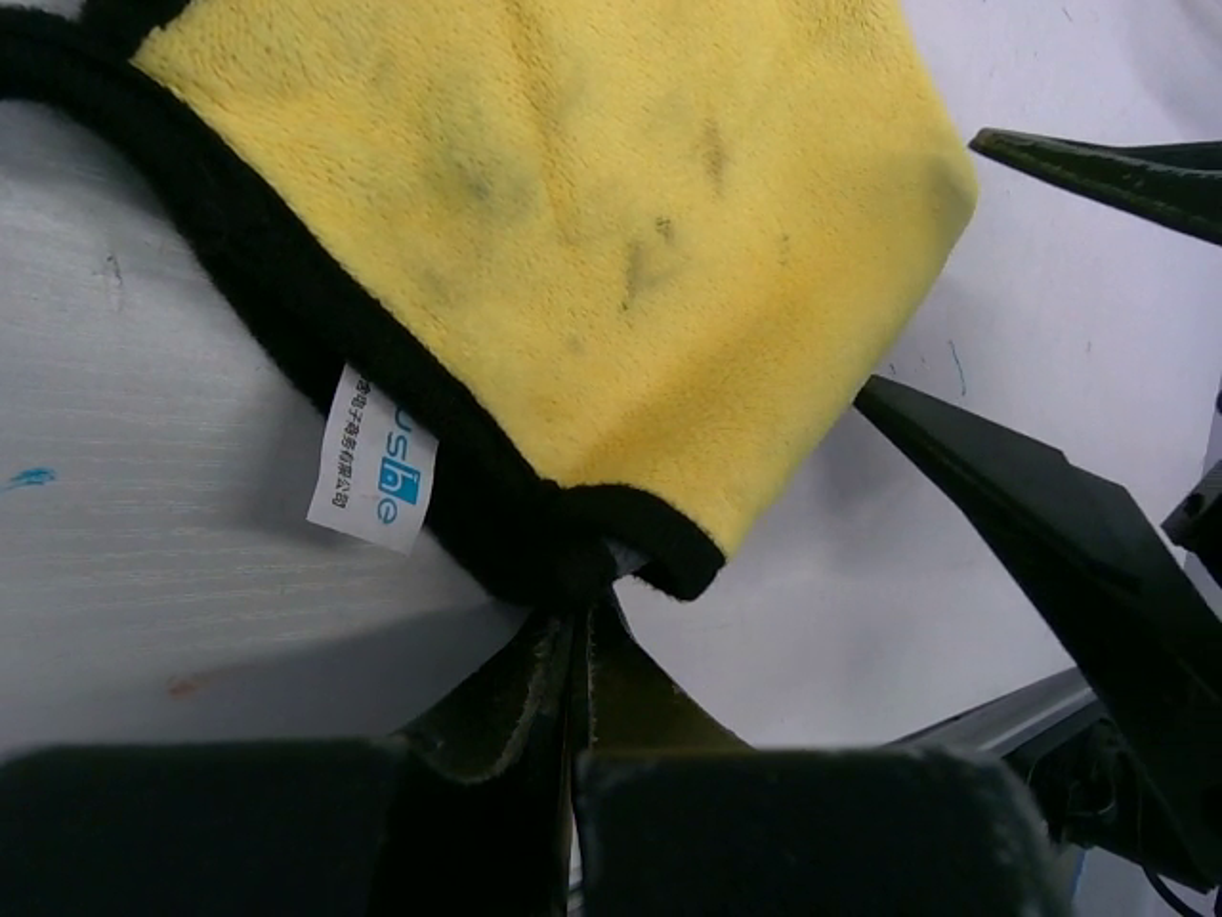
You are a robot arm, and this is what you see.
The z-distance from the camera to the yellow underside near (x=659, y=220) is 0.14 metres.
